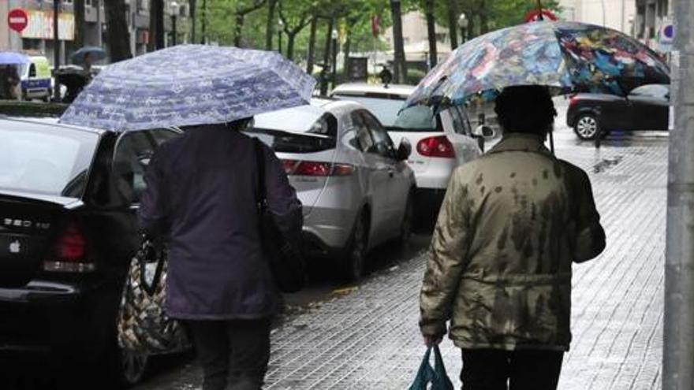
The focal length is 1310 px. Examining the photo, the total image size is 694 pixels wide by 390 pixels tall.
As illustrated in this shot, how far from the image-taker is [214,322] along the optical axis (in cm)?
529

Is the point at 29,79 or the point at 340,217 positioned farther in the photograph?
the point at 29,79

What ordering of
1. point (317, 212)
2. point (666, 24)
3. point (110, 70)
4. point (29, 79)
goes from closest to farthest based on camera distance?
point (110, 70) → point (317, 212) → point (666, 24) → point (29, 79)

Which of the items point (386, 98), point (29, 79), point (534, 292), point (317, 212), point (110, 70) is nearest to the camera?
point (534, 292)

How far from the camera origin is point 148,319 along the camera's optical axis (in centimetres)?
569

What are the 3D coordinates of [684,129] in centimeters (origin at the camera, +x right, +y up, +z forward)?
(120, 23, 467)

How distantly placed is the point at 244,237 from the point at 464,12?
5046 cm

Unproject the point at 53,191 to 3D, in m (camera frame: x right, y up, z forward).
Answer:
(-1.58, 0.02, 7.05)

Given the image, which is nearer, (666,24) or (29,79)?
(666,24)

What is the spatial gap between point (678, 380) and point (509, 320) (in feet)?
2.26

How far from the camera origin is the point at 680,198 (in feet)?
15.4

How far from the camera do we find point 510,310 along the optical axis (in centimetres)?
471

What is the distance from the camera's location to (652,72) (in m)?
5.70

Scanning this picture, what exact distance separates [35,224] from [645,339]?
4.29m

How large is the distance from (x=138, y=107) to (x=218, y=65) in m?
0.40

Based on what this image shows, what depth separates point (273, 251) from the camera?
17.4 feet

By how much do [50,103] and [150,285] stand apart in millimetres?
3548

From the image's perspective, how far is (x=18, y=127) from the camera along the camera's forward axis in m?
7.67

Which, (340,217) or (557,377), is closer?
(557,377)

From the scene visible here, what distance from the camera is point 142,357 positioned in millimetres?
7574

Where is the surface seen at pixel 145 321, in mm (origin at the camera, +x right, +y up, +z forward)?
(-878, -553, 5699)

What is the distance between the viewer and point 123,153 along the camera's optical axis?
7719mm

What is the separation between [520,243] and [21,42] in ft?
215
